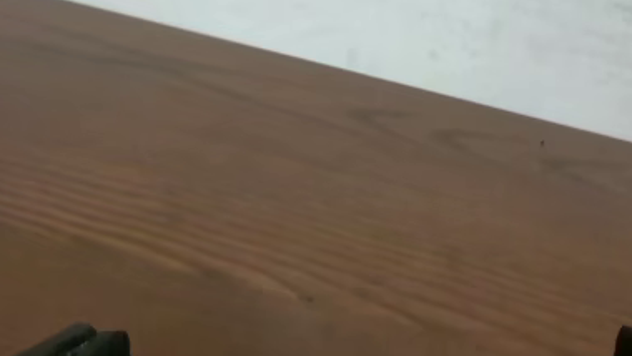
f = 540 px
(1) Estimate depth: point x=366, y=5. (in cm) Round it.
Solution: about 57 centimeters
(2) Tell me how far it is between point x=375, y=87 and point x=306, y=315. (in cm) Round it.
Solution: about 33 centimeters
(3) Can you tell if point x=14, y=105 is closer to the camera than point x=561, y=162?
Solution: yes
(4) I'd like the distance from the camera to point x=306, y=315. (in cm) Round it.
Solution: about 31 centimeters
